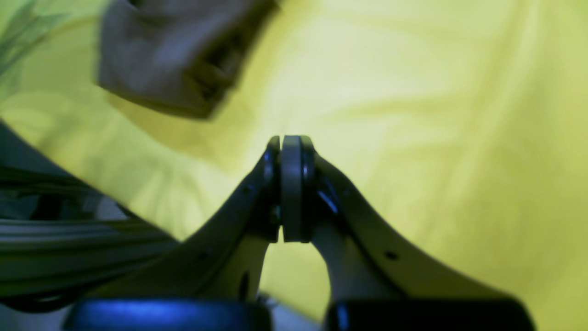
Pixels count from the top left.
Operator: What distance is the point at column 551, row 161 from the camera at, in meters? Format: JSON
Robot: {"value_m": 0.237}
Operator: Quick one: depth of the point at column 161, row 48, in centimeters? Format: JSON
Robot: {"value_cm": 25.5}
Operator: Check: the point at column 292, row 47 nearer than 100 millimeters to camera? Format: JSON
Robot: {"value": false}
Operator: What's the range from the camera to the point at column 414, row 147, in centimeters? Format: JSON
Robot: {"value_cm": 25.6}
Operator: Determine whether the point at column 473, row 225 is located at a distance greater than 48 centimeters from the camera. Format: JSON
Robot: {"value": false}
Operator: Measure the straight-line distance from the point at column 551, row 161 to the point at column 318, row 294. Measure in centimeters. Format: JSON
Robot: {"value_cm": 25.7}
